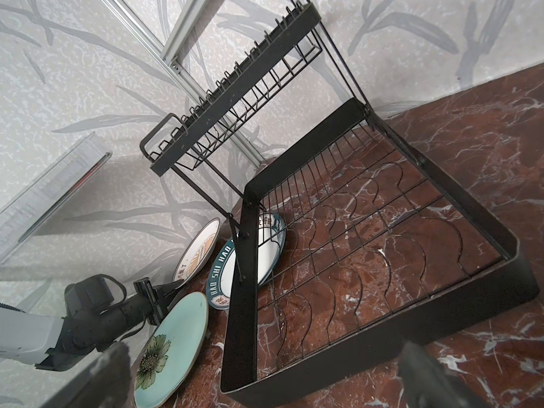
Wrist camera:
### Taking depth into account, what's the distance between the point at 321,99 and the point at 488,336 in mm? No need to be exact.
516 millimetres

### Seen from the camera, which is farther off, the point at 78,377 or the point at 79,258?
The point at 79,258

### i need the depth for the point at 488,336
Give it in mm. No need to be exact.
225 millimetres

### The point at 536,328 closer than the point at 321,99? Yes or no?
Yes

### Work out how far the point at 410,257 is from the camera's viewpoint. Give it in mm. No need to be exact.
314 millimetres

